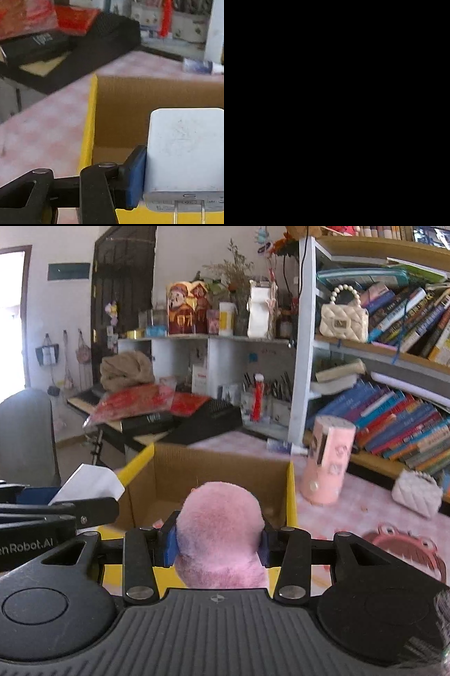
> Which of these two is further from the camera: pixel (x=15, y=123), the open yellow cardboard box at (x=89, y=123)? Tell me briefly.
Pixel (x=15, y=123) is farther.
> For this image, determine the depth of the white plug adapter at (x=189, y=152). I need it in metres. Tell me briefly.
It's about 0.134 m away.
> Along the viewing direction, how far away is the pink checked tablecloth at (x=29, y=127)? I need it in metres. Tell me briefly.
Estimated at 0.480 m.
